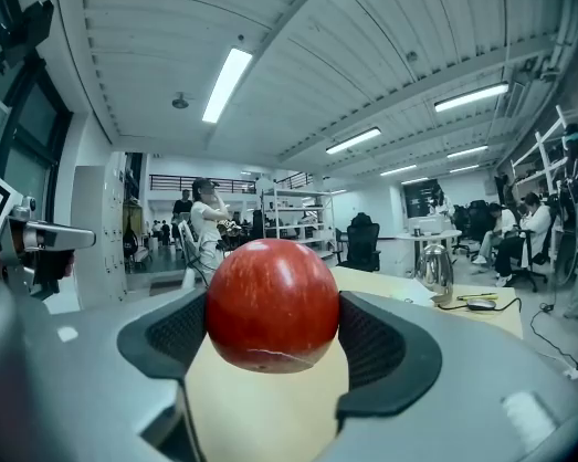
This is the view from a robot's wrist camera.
[request] What's the distance between the point at 229,138 and the point at 220,252, in m? Roughly is fine. Answer in JSON.
[reply] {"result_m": 2.5}
[request] Okay, the point at 229,138 versus the point at 339,198: which one's closer to the camera? Answer in JSON.
[reply] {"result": "point at 229,138"}
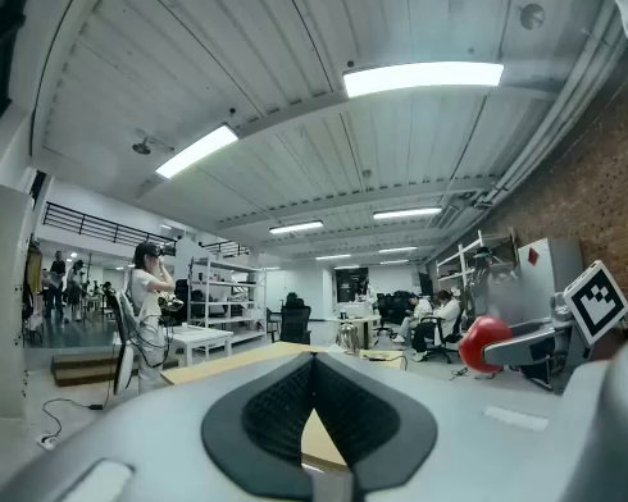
[request] What's the distance between the point at 315,214 and the point at 181,156, in m? Roughly is fine. Answer in JSON.
[reply] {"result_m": 2.8}
[request] Okay, the point at 315,118 versus the point at 224,320: which one's closer to the camera? Answer in JSON.
[reply] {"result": "point at 315,118"}
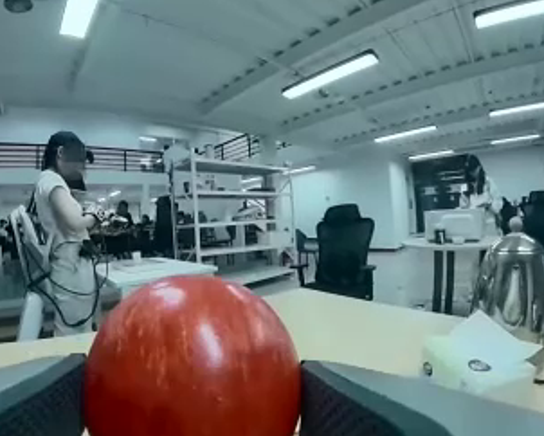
[request] What's the distance between the point at 245,89 and the point at 406,191, in m? Roughly is fine. Answer in JSON.
[reply] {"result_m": 4.3}
[request] Okay, the point at 339,71 versus the point at 35,399: which one's closer to the camera? Answer in JSON.
[reply] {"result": "point at 35,399"}
